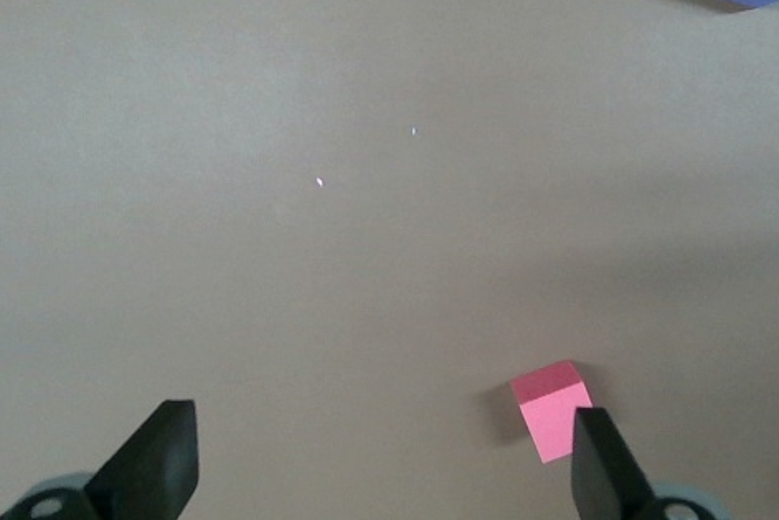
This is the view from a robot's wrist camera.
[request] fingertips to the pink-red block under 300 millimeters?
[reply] no
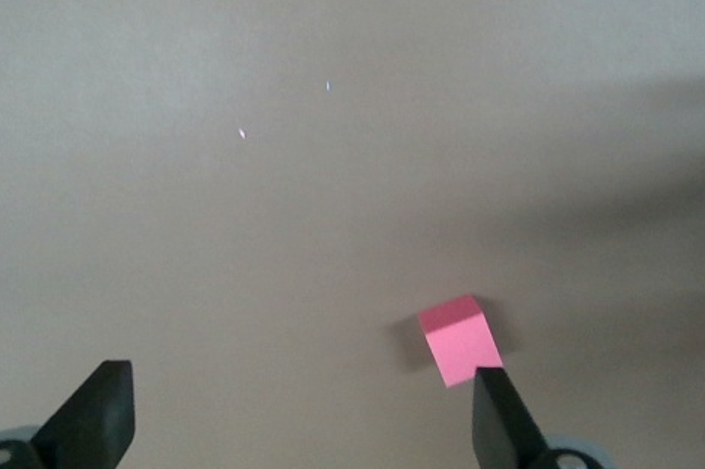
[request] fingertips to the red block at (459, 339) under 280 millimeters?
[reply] no
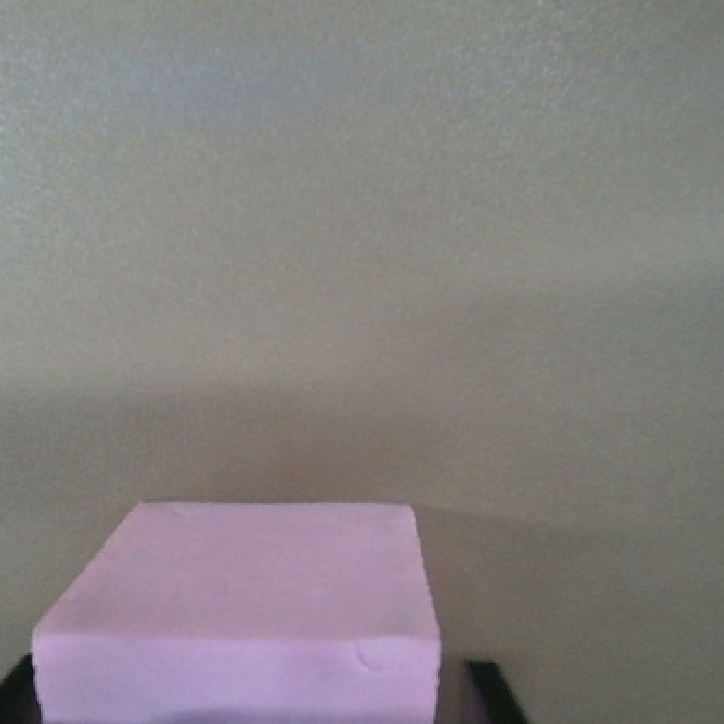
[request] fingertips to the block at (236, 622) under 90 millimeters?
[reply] yes
